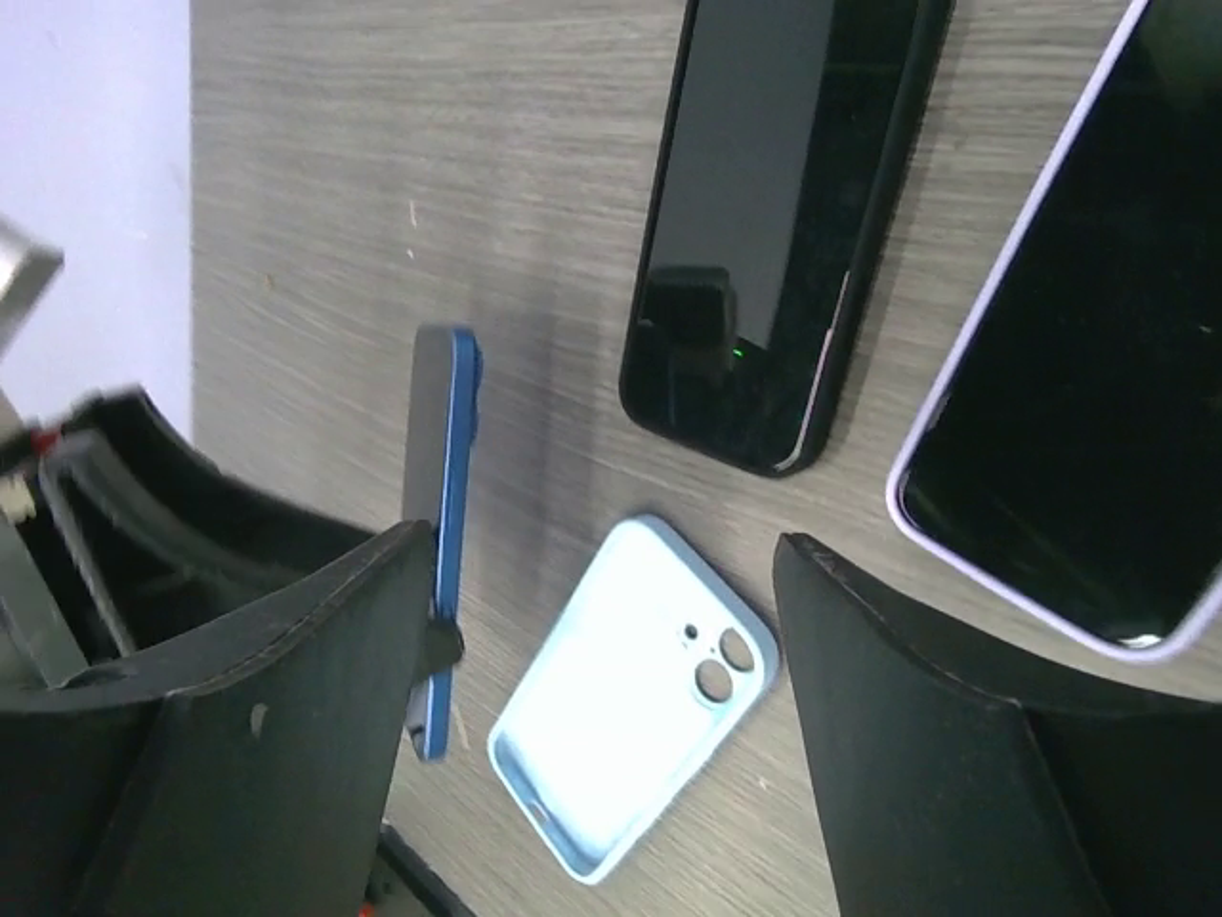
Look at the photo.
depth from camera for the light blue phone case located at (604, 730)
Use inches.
11.8
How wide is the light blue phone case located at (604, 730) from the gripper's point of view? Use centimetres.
7.9
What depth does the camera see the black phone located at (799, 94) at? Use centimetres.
20.3
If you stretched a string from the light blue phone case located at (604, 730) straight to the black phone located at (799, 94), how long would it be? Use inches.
9.3
